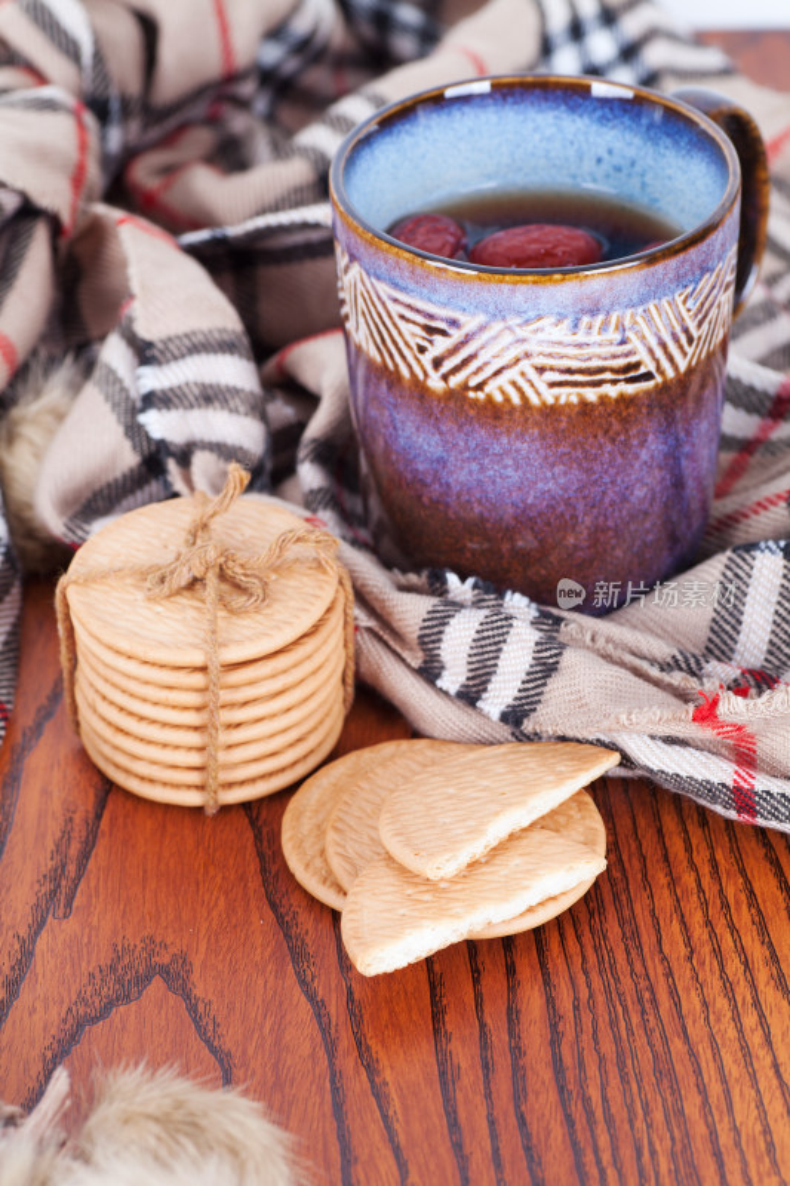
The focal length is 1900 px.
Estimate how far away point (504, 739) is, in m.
0.426
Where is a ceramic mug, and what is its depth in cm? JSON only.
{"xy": [549, 352], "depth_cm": 39.0}
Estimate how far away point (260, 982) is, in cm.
38.2
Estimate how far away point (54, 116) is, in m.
0.509
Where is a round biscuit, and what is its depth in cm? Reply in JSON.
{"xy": [187, 605], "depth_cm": 39.9}
